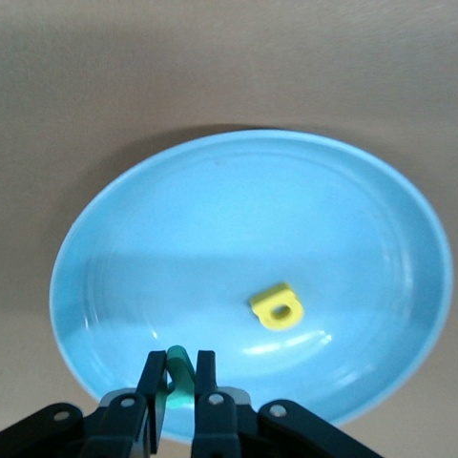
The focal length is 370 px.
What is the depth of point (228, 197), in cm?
17.5
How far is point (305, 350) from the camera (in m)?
0.221
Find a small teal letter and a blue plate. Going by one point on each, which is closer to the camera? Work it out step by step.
Small teal letter: at (177, 375), depth ≈ 15.1 cm
Blue plate: at (184, 247), depth ≈ 18.8 cm
Comparison: 15.1 < 18.8
Closer: small teal letter
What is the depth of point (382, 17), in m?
0.145
